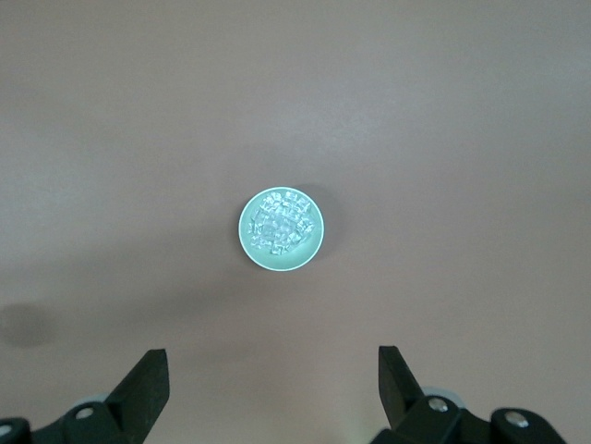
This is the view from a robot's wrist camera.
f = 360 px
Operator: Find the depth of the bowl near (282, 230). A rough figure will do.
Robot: 0.59 m.
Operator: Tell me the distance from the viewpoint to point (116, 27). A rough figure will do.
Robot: 0.56 m.
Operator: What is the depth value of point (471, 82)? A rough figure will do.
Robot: 0.60 m.
